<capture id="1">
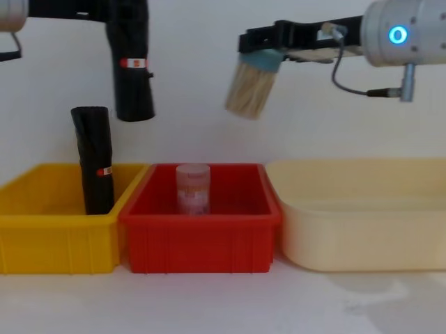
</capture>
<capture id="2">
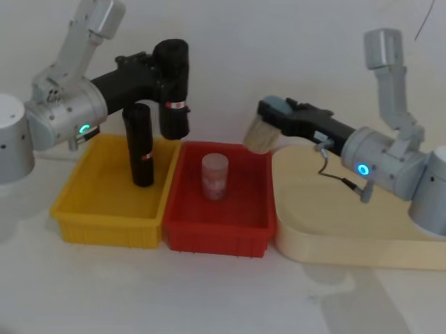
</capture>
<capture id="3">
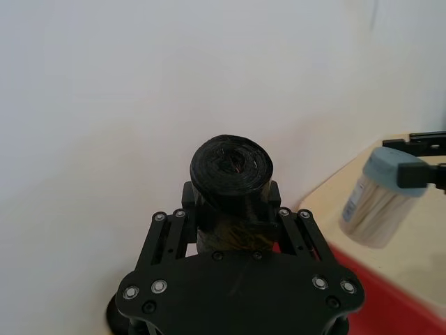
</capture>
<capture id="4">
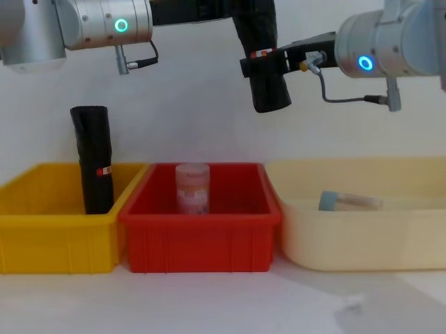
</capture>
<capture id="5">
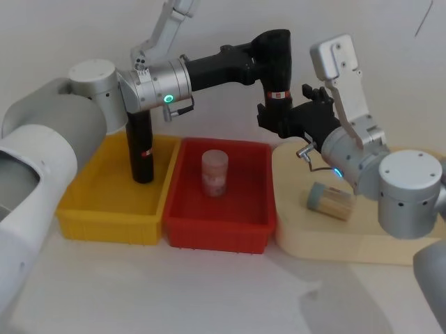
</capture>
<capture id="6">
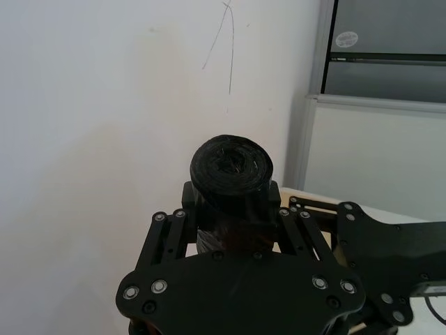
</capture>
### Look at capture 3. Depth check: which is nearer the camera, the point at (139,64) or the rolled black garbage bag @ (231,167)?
The rolled black garbage bag @ (231,167)

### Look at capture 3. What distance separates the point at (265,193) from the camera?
Approx. 14.2 centimetres

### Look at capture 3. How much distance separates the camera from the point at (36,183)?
Approx. 21.6 centimetres

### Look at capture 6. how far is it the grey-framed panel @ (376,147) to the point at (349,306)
Approx. 97.7 centimetres

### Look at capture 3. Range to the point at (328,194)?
Approx. 50.6 centimetres

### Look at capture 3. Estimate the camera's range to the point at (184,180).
Approx. 30.7 centimetres

